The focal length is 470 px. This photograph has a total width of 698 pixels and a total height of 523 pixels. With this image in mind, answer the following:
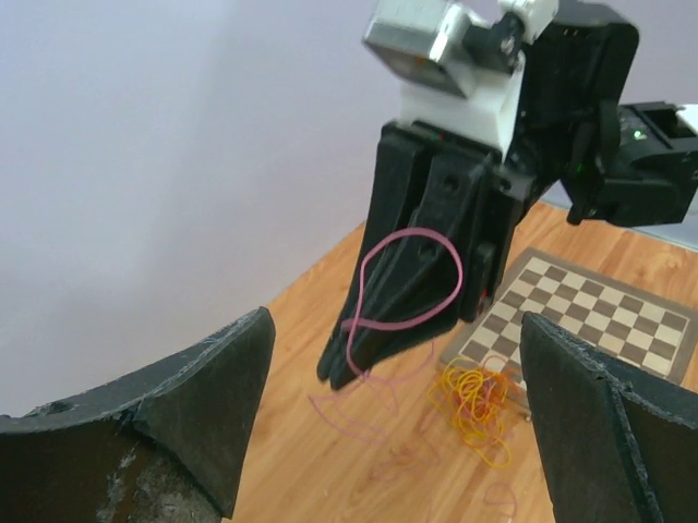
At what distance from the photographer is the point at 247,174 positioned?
0.694m

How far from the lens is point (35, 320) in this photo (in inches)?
21.51

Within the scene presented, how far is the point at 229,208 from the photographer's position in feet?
2.272

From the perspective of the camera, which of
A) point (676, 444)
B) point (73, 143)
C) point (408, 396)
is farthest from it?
point (408, 396)

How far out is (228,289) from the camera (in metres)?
0.744

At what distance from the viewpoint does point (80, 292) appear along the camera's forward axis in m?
0.572

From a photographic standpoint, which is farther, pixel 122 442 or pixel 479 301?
pixel 479 301

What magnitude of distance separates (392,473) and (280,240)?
0.402m

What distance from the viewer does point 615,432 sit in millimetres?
79

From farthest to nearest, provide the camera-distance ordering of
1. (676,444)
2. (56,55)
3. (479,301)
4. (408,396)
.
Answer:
(408,396), (56,55), (479,301), (676,444)

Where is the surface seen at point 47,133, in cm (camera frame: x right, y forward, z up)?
(-29.3, 49.1, 12.5)

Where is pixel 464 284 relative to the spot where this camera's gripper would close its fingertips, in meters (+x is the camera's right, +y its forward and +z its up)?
(0.044, 0.087, 0.007)

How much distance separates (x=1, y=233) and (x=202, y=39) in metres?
0.297

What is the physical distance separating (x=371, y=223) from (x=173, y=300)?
1.683 ft

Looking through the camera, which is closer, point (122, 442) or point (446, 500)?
point (122, 442)

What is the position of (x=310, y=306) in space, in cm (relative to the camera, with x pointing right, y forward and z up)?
(-6.3, 81.0, -7.7)

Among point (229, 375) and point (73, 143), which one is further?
point (73, 143)

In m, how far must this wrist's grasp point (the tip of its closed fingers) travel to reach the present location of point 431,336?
0.109

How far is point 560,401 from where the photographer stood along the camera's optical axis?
10.6 centimetres

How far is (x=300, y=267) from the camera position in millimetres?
858

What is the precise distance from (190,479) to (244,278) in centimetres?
68.3

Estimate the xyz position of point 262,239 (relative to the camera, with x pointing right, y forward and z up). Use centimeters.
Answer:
(-13.4, 76.1, 3.5)

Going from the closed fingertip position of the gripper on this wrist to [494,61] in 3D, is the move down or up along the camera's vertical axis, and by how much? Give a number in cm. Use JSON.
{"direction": "up", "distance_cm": 9.8}

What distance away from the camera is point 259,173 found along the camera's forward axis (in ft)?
2.325

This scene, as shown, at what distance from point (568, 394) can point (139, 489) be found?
0.086 meters

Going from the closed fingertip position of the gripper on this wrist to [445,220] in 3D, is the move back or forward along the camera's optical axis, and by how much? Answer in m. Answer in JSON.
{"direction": "forward", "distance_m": 0.059}

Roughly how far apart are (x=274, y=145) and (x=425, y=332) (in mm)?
530
